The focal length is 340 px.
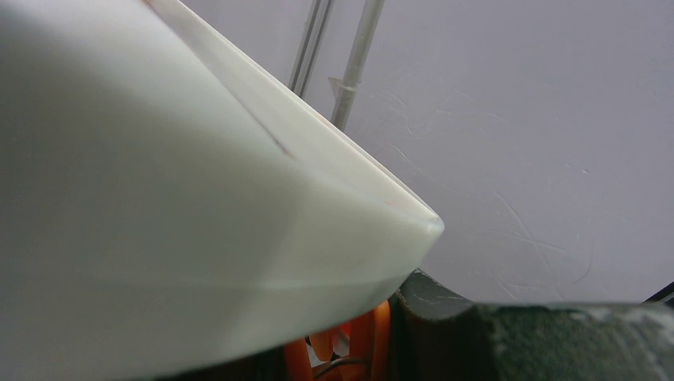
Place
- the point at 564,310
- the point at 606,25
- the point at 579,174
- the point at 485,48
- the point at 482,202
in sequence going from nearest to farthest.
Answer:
the point at 564,310 → the point at 606,25 → the point at 579,174 → the point at 485,48 → the point at 482,202

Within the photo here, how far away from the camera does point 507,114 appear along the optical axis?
518mm

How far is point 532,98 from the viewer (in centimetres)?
49.3

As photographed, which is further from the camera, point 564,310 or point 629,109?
point 629,109

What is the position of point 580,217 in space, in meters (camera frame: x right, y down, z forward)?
(0.342, 0.036, 0.489)

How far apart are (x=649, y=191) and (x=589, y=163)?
75 mm

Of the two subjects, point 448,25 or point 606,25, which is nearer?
point 606,25

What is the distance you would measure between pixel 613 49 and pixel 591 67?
29mm

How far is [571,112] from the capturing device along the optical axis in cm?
47.0

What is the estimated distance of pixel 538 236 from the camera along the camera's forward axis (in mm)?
527

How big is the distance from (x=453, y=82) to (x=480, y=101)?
0.055 m

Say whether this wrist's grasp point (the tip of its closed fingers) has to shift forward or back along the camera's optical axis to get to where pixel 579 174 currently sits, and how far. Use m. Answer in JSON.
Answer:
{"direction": "forward", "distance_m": 0.330}

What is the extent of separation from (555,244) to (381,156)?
0.322 meters

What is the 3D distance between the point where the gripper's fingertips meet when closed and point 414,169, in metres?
0.497

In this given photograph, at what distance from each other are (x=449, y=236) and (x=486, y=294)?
116 millimetres

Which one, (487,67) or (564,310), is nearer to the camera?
(564,310)

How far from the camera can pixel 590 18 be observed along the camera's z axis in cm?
43.7

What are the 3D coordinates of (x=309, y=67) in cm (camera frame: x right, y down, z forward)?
(-6.9, -26.0, 71.8)

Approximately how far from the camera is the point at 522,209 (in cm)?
53.2

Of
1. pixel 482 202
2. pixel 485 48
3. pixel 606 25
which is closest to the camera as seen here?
pixel 606 25

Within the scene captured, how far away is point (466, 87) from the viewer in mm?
543

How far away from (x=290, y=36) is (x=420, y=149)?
34.5 centimetres

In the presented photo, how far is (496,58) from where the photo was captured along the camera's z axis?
510mm

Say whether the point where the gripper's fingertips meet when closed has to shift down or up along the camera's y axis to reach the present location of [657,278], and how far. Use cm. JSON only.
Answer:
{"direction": "down", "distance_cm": 9.7}

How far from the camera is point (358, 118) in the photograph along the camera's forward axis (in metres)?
0.671

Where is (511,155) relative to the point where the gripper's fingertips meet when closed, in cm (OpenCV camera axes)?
(26.2, -7.4, 37.7)

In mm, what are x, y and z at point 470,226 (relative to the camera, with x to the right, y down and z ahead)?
(219, 60, 585)
